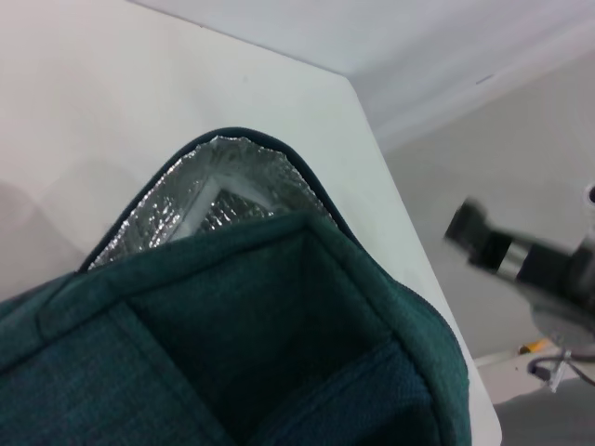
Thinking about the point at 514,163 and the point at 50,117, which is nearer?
the point at 50,117

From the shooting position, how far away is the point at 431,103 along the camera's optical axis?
1177 millimetres

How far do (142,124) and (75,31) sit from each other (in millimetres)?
79

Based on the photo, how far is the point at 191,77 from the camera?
51.7cm

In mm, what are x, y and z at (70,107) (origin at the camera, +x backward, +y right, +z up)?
(-376, -145, 78)

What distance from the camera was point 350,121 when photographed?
2.779 ft

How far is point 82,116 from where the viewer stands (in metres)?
0.382

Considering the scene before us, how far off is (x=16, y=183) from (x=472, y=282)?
1289 mm

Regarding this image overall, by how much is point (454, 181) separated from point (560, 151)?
251 mm

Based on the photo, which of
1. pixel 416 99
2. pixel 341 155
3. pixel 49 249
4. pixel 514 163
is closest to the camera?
pixel 49 249

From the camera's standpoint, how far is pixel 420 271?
2.783 feet

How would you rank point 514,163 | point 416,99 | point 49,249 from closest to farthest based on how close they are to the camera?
point 49,249 < point 416,99 < point 514,163

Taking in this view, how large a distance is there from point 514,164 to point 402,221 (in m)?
0.681

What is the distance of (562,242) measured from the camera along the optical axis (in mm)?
1428

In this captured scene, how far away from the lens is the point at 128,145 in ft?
1.341

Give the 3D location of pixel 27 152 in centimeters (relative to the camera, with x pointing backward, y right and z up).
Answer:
(-33.2, -15.3, 4.3)

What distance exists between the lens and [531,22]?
91.2 cm

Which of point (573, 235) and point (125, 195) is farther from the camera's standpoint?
point (573, 235)

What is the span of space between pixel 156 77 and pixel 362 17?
0.305 m

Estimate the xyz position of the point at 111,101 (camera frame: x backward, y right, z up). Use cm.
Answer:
(-41.2, -13.0, 9.0)

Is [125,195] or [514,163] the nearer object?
[125,195]

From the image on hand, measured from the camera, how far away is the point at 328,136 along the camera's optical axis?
75.1 cm

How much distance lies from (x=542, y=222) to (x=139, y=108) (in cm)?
124.3
